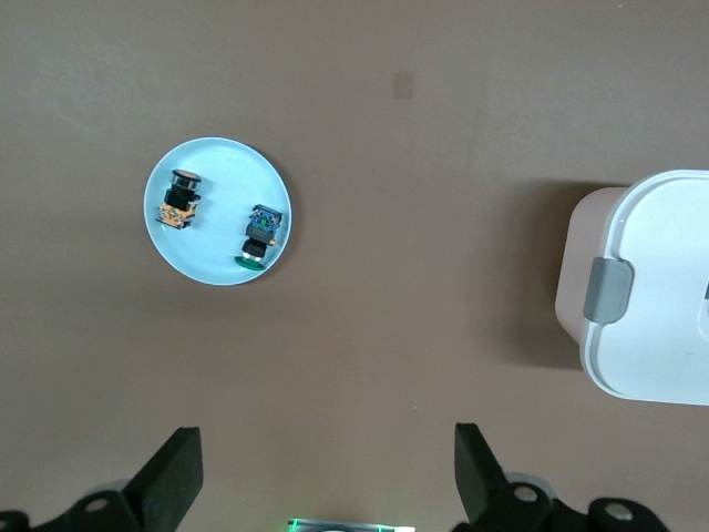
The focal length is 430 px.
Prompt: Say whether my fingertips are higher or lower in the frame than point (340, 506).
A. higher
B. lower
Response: A

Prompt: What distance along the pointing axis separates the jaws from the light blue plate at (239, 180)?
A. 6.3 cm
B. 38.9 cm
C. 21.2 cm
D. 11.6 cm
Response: B

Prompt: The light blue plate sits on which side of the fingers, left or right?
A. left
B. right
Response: A

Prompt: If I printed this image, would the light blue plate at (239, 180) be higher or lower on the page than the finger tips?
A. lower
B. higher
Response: B

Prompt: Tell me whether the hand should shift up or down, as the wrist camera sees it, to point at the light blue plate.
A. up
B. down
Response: A

